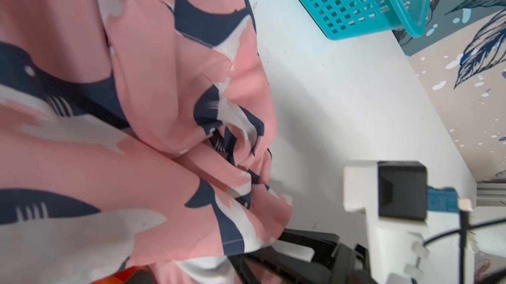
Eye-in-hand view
Lining the jaws up with the teal basket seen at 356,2 requires a translation of 11.4 cm right and 11.5 cm up.
The remaining forward travel before the fingers are even with the teal basket is 23.2 cm.
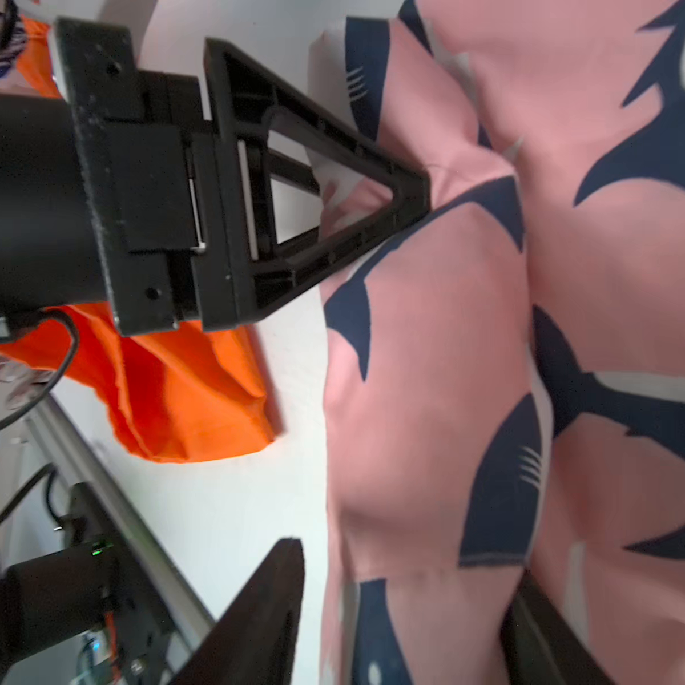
Lining the jaws up with the fabric seen at 631,381 requires a translation of 7.9 cm right and 2.0 cm up.
The remaining forward travel before the fingers are even with the fabric seen at 631,381 is 4.5 cm.
